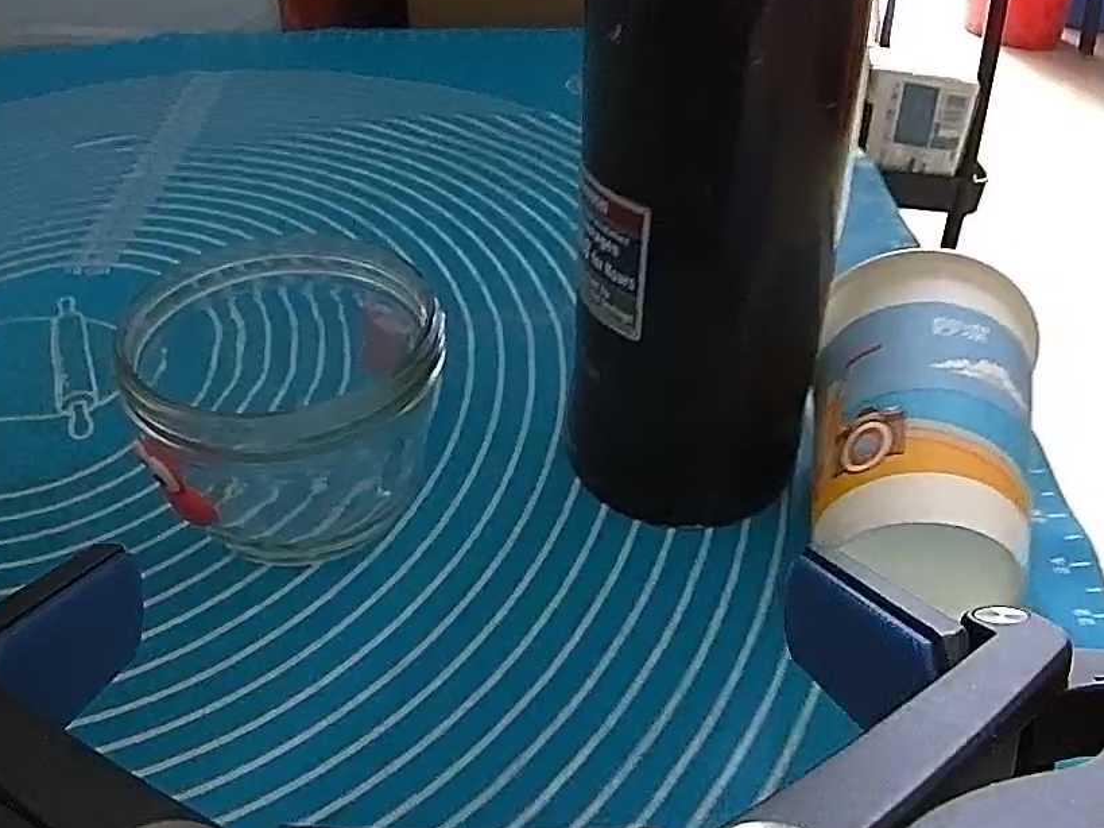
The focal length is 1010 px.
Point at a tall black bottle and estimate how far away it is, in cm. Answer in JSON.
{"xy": [717, 130], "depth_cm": 19.9}
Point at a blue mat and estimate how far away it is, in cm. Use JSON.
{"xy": [481, 670], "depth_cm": 22.0}
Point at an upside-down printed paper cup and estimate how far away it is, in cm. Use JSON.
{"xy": [926, 414], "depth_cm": 21.0}
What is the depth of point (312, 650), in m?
0.226
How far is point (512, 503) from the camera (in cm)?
26.5
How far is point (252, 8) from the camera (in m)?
0.574
